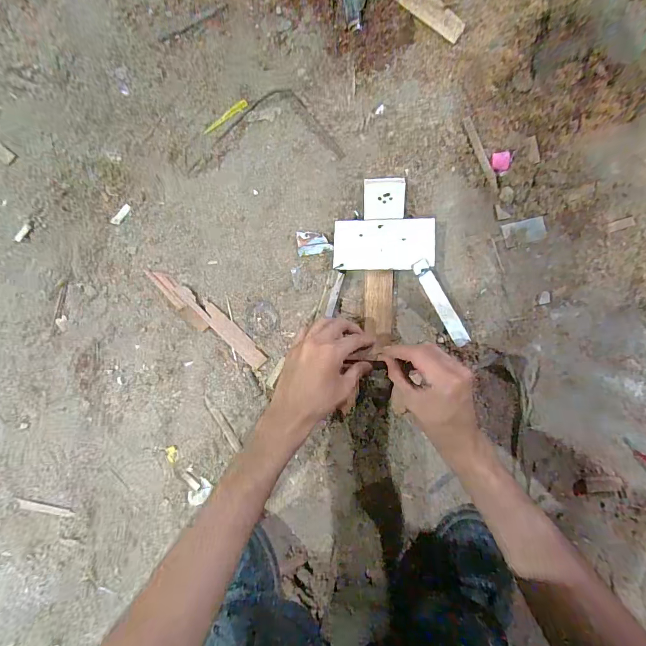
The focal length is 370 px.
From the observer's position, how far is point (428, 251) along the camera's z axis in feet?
1.530

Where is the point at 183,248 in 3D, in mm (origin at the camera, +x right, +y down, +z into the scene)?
(-179, -96, 481)

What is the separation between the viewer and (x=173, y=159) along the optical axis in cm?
48.0

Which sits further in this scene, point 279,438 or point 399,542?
point 399,542

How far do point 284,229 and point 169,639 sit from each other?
41.4 cm

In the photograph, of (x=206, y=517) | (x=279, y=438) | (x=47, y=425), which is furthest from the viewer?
(x=47, y=425)

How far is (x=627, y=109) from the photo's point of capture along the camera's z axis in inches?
18.85

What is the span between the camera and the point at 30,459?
47.3 centimetres

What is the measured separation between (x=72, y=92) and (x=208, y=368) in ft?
1.277

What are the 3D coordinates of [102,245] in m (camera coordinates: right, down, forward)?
(-0.282, -0.099, 0.478)

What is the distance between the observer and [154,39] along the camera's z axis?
1.573 ft

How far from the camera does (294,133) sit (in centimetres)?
48.1

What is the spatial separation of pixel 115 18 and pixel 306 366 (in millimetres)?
508

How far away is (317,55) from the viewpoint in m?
0.484

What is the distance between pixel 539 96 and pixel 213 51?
0.423 m

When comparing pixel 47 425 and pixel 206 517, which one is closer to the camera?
pixel 206 517

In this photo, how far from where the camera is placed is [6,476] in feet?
1.551

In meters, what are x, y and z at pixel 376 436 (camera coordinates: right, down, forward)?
(0.070, 0.148, 0.488)

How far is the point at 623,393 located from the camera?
0.489 m

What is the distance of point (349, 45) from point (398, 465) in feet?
1.799

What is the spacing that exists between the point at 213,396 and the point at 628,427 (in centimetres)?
54.2

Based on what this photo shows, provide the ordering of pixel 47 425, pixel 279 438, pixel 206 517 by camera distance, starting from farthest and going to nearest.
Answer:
pixel 47 425 → pixel 279 438 → pixel 206 517

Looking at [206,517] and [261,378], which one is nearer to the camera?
[206,517]
